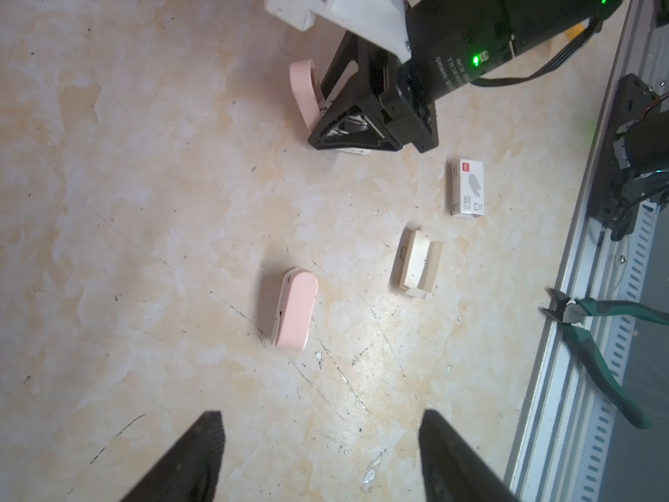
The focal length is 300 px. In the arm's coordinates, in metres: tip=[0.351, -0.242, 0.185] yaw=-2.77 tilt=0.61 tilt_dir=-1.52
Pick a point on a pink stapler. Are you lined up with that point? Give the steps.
Pink stapler: pixel (302, 89)
Going straight down, the gripper lands at: (277, 348)
Error right in the image ≈ 0.016 m
Error up in the image ≈ 0.199 m
Image right, in the arm's axes = (cos(yaw), sin(yaw)) = (cos(-2.77), sin(-2.77)) = (-0.932, -0.363)
Image up, in the arm's axes = (-sin(yaw), cos(yaw)) = (0.363, -0.932)
Move = error right * image right + error up * image up = 0.016 * (-0.932, -0.363) + 0.199 * (0.363, -0.932) = (0.057, -0.191) m
Goal = tip + move = (0.351, -0.242) + (0.057, -0.191) = (0.408, -0.433) m
Length of the move = sqrt(0.057^2 + (-0.191)^2) = 0.199 m
Lined up (within 0.02 m)? 0.199 >= 0.02, so no
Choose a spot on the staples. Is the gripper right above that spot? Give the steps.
Staples: pixel (417, 264)
Going straight down, the gripper lands at: (277, 348)
Error right in the image ≈ 0.145 m
Error up in the image ≈ 0.068 m
Image right, in the arm's axes = (cos(yaw), sin(yaw)) = (cos(-2.77), sin(-2.77)) = (-0.932, -0.363)
Image up, in the arm's axes = (-sin(yaw), cos(yaw)) = (0.363, -0.932)
Move = error right * image right + error up * image up = 0.145 * (-0.932, -0.363) + 0.068 * (0.363, -0.932) = (-0.110, -0.116) m
Goal = tip + move = (0.351, -0.242) + (-0.110, -0.116) = (0.241, -0.358) m
Length of the move = sqrt((-0.110)^2 + (-0.116)^2) = 0.160 m
Lined up (within 0.02 m)? 0.160 >= 0.02, so no
